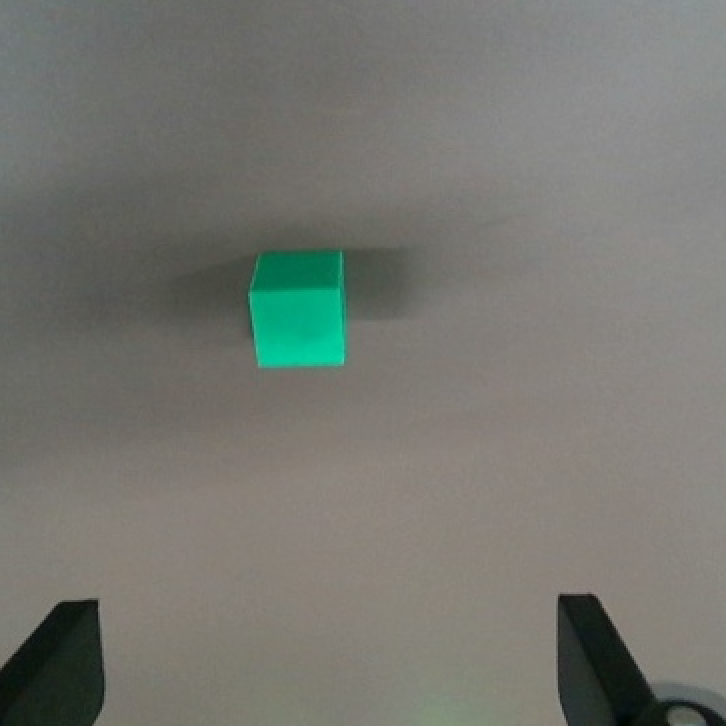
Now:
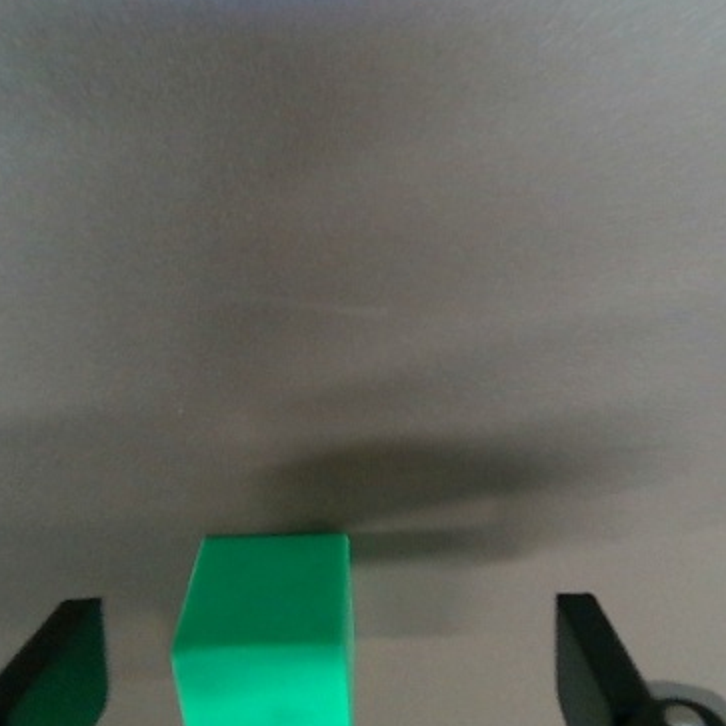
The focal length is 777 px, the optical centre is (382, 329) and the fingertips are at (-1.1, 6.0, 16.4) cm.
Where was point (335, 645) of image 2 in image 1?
[337, 288]
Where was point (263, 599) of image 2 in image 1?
[296, 273]
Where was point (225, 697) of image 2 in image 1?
[276, 320]
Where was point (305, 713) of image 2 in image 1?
[319, 332]
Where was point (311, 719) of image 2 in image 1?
[322, 336]
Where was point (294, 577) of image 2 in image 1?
[311, 265]
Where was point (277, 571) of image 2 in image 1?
[303, 263]
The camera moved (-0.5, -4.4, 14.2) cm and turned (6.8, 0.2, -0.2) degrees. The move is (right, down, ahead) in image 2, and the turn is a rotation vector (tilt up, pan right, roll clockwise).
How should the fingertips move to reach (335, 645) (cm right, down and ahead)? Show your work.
In image 1: (337, 288)
Lens distortion: small
With the camera's turn undone = (337, 288) rotated by (-6.8, -0.2, 0.2) degrees = (334, 380)
Parallax in y = 380 - 645 = -265 px
Pixels from centre = 380 - 329 = 51 px
Depth = (focal length · move down - pixels from centre · move ahead) / parallax = (777 · (-4.4) - 51 · 14.2) / (-265) = (-3418.8 - 724.2) / (-265) = -4143 / (-265) = 15.6 cm
Right of the camera = (x - centre x) · depth / focal length = (335 - 382) · 15.6 / 777 = -0.9 cm
Down from the camera = (y - centre y) · depth / focal length = (645 - 329) · 15.6 / 777 = 6.3 cm
From the fingertips = (right, down, depth) - fingertips = (-0.9, 6.3, 15.6) - (-1.1, 6.0, 16.4) = (0.2, 0.3, -0.8) cm
Would the fingertips close on that exact spot? yes
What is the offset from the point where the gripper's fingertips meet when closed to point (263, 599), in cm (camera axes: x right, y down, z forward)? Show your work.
In image 1: (296, 273)
Lens distortion: small
With the camera's turn undone = (296, 273) rotated by (-6.8, -0.2, 0.2) degrees = (293, 365)
Parallax in y = 365 - 599 = -234 px
Pixels from centre = 365 - 329 = 36 px
Depth = (focal length · move down - pixels from centre · move ahead) / parallax = (777 · (-4.4) - 36 · 14.2) / (-234) = (-3418.8 - 511.2) / (-234) = -3930 / (-234) = 16.8 cm
Right of the camera = (x - centre x) · depth / focal length = (263 - 382) · 16.8 / 777 = -2.6 cm
Down from the camera = (y - centre y) · depth / focal length = (599 - 329) · 16.8 / 777 = 5.8 cm
From the fingertips = (right, down, depth) - fingertips = (-2.6, 5.8, 16.8) - (-1.1, 6.0, 16.4) = (-1.5, -0.2, 0.4) cm
Would the fingertips close on that exact spot? yes
